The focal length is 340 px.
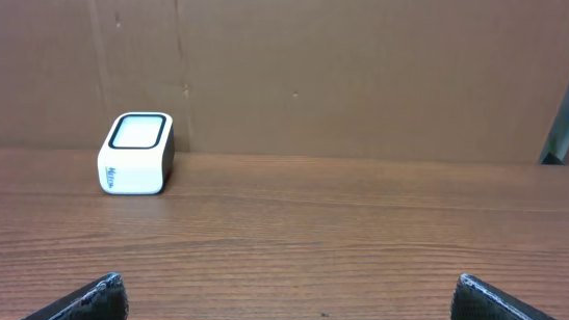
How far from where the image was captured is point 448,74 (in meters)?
0.58

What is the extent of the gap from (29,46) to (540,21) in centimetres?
84.4

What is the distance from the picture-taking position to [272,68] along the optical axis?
580 mm

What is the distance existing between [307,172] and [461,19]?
0.35 meters

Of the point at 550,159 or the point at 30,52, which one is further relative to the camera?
the point at 550,159

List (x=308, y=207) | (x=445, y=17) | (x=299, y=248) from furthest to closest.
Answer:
(x=445, y=17) → (x=308, y=207) → (x=299, y=248)

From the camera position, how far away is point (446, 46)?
0.56m

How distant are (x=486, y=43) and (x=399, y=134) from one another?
20.1 cm

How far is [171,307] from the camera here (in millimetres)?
309

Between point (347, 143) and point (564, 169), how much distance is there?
0.41 metres

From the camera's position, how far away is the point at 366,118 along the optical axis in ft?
2.01

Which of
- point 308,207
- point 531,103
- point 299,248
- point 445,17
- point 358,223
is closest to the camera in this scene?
point 299,248

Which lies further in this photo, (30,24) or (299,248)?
(30,24)

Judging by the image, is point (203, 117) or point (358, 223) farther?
point (203, 117)

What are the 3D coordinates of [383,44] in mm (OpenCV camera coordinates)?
(164, -192, 561)

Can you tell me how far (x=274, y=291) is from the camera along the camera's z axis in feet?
1.09

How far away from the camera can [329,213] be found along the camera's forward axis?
464 millimetres

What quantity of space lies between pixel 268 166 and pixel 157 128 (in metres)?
0.19

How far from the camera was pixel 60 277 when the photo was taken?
33.8cm

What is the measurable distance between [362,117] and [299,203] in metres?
0.22

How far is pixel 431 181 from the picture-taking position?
561 mm

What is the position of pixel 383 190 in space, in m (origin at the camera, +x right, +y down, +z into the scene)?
(0.156, 0.048, 0.529)

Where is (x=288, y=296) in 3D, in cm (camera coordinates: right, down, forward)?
(0.4, 13.3, 32.5)
